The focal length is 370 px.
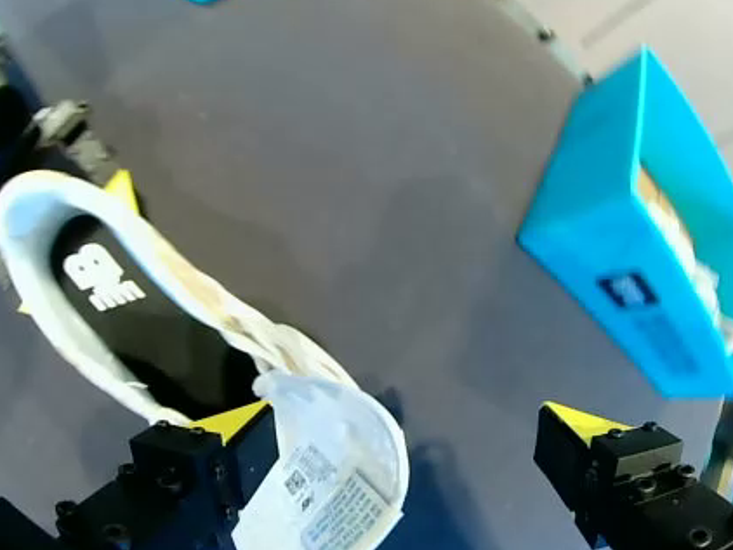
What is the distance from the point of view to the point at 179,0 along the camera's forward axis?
0.892ft

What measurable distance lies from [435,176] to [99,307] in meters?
0.291

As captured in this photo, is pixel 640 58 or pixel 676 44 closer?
pixel 640 58

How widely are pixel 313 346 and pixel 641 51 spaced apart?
488 millimetres

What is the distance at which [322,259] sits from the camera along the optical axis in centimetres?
27.8

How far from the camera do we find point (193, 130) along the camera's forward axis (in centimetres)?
26.2

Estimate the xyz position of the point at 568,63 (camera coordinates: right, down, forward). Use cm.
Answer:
(111.6, -122.6, 159.7)

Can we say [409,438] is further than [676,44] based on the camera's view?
No

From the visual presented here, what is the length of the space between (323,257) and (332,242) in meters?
0.014

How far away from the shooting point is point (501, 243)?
0.330 m

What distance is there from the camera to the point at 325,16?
1.044ft

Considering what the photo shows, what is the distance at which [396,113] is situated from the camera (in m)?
0.320

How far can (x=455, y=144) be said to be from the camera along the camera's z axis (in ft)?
1.098

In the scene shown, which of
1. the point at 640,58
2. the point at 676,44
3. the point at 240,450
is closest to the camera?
the point at 240,450

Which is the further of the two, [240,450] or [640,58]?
[640,58]

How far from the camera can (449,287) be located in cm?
30.6

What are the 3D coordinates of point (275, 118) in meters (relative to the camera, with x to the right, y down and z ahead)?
(-0.080, -0.131, 0.285)

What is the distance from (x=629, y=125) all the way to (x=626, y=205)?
9.7 cm

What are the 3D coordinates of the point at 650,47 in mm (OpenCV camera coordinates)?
(1377, -1166, 1145)

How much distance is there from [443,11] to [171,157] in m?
0.367

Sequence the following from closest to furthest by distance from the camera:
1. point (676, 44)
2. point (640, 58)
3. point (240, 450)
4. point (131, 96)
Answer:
point (240, 450)
point (131, 96)
point (640, 58)
point (676, 44)

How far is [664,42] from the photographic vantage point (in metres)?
1.062

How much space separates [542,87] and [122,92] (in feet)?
1.597
